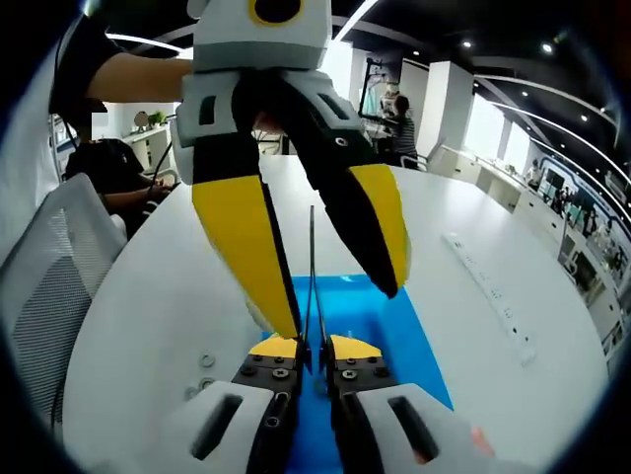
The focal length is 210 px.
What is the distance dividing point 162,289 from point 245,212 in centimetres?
22.1

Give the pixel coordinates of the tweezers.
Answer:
(313, 267)

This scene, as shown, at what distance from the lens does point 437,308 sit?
21.8 cm

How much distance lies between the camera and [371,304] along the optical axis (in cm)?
19.9

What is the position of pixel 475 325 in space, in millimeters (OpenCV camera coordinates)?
(205, 107, 195)

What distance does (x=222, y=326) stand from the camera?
177 mm

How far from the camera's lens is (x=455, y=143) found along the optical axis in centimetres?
309.7

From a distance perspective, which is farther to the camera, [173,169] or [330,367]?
[173,169]

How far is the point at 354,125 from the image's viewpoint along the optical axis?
0.080 metres

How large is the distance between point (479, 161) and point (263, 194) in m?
3.366

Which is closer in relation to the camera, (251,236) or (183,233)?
(251,236)

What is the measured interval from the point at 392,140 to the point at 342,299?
227.0 centimetres

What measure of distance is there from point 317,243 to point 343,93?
414.1cm

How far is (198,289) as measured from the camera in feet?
0.674

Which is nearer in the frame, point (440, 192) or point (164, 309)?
point (164, 309)

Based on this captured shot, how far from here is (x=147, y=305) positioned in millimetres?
171

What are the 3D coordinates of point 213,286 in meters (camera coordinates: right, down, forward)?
(-0.118, 0.051, 0.213)

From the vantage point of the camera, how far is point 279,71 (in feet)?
0.268
